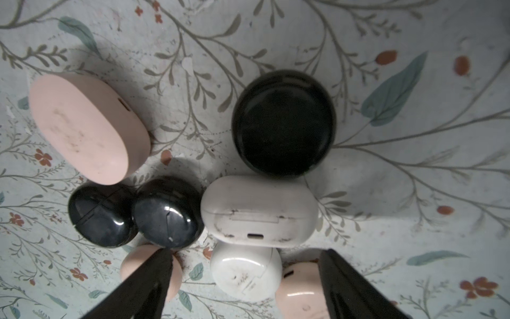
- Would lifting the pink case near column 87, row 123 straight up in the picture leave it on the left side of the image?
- yes
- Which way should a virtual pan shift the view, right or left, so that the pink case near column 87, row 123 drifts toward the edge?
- right
